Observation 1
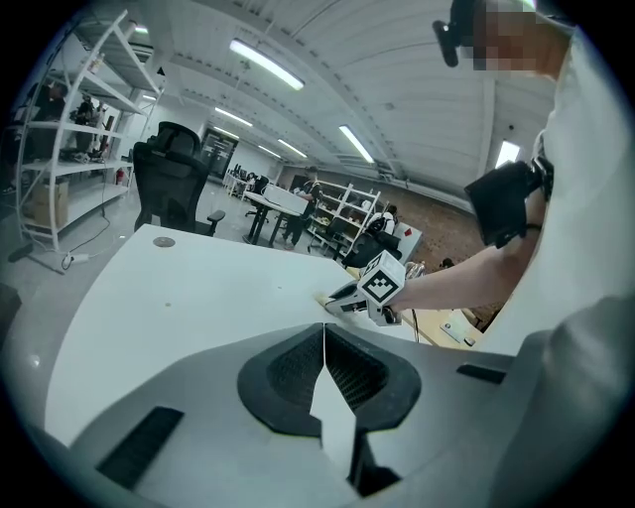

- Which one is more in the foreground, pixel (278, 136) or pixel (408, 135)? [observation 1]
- Pixel (408, 135).
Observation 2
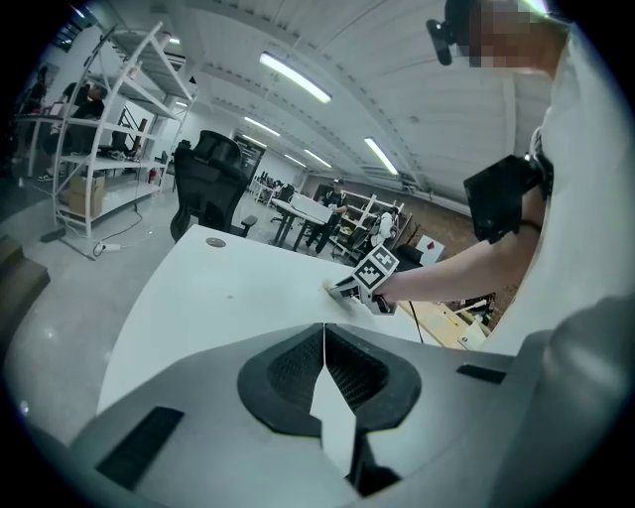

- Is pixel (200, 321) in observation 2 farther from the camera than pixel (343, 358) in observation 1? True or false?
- True.
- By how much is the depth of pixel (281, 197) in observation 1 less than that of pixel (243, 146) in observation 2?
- 2.67 m.
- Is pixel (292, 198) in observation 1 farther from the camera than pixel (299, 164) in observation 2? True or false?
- False.
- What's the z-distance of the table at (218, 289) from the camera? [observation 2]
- About 0.25 m.
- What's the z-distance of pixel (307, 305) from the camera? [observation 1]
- About 0.36 m.
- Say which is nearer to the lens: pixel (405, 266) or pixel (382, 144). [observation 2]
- Pixel (405, 266).
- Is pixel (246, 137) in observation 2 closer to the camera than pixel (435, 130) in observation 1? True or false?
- False.
